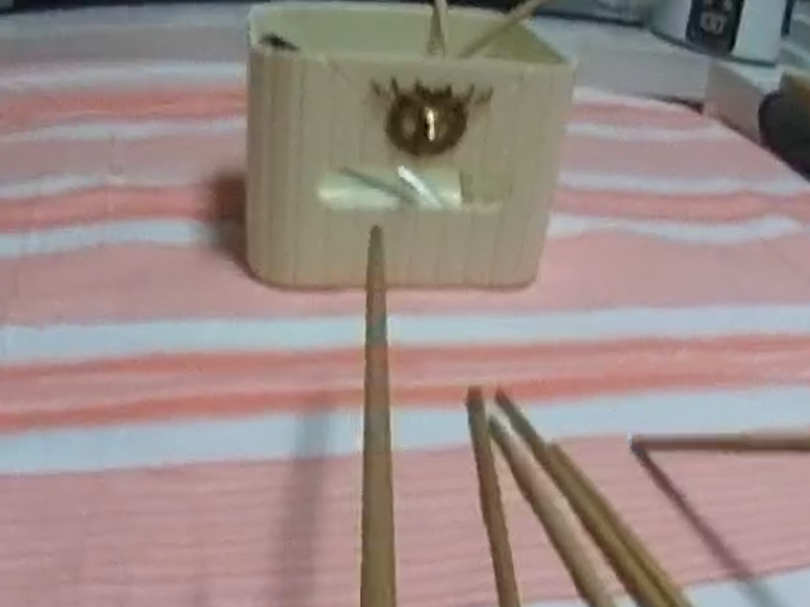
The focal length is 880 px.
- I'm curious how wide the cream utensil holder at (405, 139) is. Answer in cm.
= 15.5
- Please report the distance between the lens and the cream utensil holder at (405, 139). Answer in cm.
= 40.1
